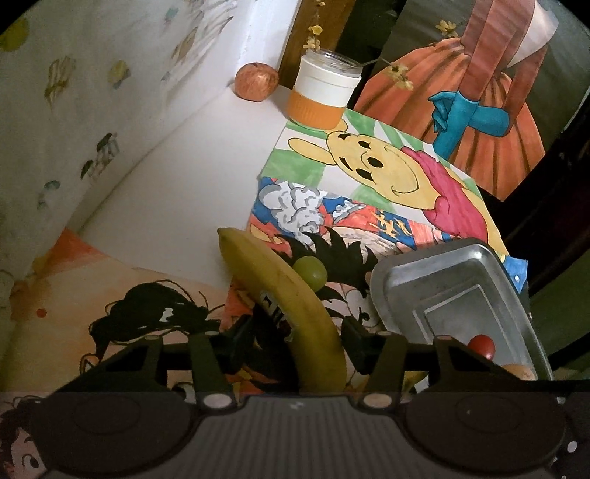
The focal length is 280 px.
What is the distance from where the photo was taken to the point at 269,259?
164 mm

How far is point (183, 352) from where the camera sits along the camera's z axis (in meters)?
0.089

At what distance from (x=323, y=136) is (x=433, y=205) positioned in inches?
7.01

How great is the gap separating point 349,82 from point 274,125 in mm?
114

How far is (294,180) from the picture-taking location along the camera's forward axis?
266 mm

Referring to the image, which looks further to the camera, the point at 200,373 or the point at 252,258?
the point at 252,258

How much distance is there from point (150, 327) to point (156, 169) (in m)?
0.149

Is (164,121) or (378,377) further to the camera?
(164,121)

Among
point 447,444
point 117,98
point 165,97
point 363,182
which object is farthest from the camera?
point 363,182

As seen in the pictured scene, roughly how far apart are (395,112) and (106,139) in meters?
0.663

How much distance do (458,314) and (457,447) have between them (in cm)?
22.2

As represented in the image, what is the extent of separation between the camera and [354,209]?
0.259m

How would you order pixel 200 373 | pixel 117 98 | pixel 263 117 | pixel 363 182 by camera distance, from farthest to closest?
pixel 263 117
pixel 363 182
pixel 117 98
pixel 200 373

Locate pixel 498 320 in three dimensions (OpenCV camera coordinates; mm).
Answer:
(220, 70, 234)

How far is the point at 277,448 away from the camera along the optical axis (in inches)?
1.75

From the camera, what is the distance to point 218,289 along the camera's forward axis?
6.96 inches

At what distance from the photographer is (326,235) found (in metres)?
0.237

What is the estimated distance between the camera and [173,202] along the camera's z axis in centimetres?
20.6

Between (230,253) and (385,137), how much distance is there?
1.138ft

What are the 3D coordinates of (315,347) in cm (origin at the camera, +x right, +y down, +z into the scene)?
(1.0, 4.9, 14.0)

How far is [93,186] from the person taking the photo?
0.542 feet

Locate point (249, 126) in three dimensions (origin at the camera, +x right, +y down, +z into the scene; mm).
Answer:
(-59, -162, 311)

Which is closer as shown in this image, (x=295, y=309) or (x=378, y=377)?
(x=378, y=377)
